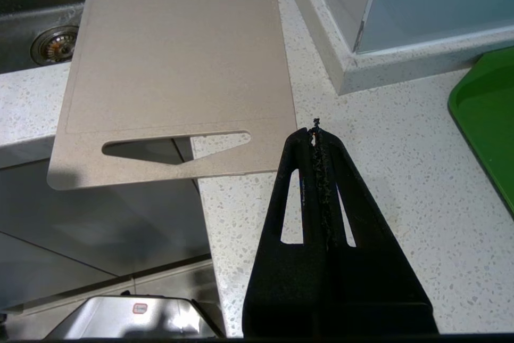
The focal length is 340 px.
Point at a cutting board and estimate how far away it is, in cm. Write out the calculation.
Pixel: (178, 75)
Endpoints: (69, 74), (288, 74)
Size in pixels = 288 - 69 = 219 px
True size: about 25.0 cm
Depth = focal length * true size / size in pixels = 340 * 25.0 / 219 = 38.8 cm
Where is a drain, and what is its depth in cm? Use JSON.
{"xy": [52, 48], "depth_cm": 69.5}
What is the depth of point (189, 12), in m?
0.448
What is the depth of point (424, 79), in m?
0.401
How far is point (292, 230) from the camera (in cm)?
30.0
